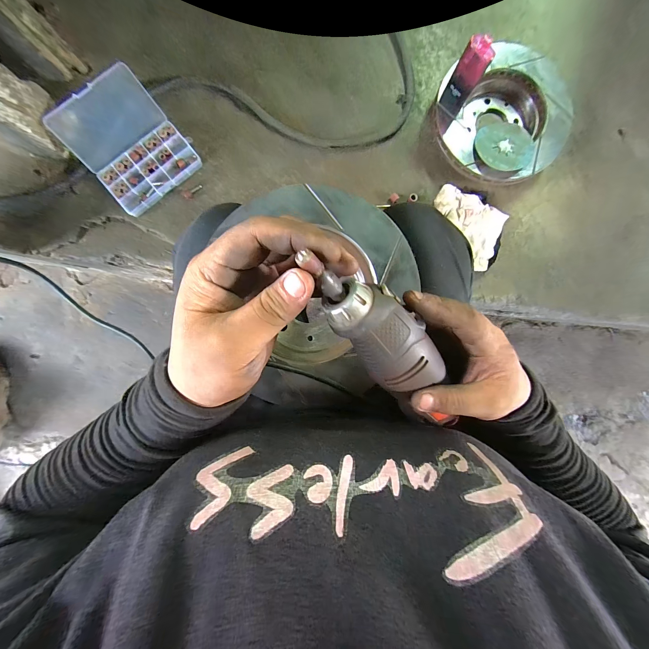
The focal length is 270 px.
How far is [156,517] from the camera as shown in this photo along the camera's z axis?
0.142 meters

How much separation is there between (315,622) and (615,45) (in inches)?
44.71

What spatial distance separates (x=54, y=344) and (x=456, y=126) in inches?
44.36

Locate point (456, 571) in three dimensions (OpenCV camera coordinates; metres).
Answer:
(0.062, 0.115, 0.127)

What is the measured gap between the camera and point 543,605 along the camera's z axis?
12.0 cm

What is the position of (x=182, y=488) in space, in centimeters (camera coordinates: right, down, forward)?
(-8.0, 9.2, 15.3)

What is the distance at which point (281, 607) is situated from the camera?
0.372ft

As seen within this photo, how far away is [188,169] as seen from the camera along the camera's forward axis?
52.3cm

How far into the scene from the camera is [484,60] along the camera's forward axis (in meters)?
0.430

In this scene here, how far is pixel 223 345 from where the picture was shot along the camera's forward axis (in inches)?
5.00

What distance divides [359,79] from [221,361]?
0.674 meters

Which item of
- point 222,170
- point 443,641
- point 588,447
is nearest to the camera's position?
point 443,641

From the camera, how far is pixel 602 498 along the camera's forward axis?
235 mm

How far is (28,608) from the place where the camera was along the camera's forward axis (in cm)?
12.9

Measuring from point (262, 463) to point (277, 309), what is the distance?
0.308ft

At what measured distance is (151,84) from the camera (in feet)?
1.689

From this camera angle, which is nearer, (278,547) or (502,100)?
(278,547)

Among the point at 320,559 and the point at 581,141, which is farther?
the point at 581,141

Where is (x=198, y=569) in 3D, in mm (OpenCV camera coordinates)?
(-55, 107, 119)

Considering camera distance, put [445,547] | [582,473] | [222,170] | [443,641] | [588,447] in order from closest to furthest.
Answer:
[443,641] → [445,547] → [582,473] → [222,170] → [588,447]

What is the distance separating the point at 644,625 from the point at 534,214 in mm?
636

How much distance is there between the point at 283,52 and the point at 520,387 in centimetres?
73.8

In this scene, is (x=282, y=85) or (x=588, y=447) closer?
(x=282, y=85)
